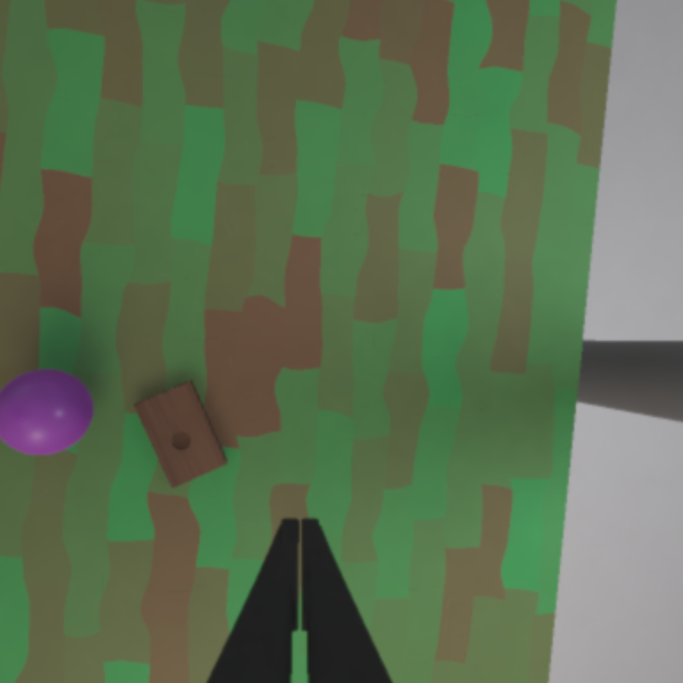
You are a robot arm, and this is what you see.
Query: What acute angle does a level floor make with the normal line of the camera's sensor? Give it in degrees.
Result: 77°
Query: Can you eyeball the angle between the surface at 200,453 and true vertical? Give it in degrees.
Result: 89°
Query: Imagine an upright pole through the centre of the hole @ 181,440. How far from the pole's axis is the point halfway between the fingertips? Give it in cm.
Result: 7.0 centimeters
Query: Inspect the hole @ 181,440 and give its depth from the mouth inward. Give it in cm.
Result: 0.4 centimeters
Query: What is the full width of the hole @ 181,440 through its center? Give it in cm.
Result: 1.4 centimeters
